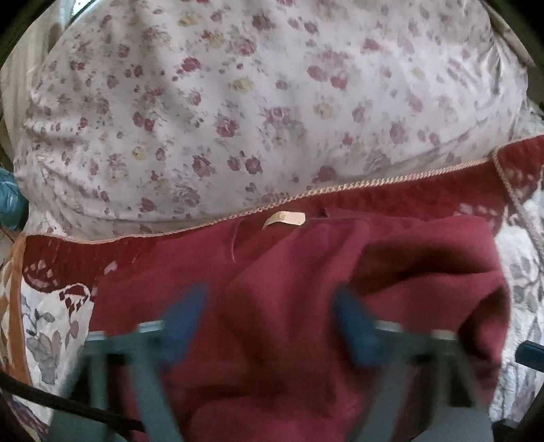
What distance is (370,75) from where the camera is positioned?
19.6 centimetres

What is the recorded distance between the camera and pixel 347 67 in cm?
19.6

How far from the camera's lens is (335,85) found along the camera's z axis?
20.5cm

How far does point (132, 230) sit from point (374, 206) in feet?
1.23

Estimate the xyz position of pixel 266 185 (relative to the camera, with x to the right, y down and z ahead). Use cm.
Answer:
(-0.4, -5.4, 26.3)

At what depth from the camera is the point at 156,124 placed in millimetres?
231

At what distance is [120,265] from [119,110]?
0.810 ft

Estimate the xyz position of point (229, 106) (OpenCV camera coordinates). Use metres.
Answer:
(-0.048, -0.148, 0.220)

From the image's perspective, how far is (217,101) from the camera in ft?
0.72

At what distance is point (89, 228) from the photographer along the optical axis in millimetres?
305

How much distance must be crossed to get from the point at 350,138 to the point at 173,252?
0.26m

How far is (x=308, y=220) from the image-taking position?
224mm

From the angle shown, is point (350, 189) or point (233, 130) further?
point (350, 189)

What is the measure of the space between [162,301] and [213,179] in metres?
0.16

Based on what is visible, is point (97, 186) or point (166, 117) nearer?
point (166, 117)

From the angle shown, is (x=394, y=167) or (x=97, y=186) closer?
(x=394, y=167)

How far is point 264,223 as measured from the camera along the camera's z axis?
23.8 centimetres

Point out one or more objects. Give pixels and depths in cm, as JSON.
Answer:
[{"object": "floral duvet", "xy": [258, 102], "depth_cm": 21.7}]
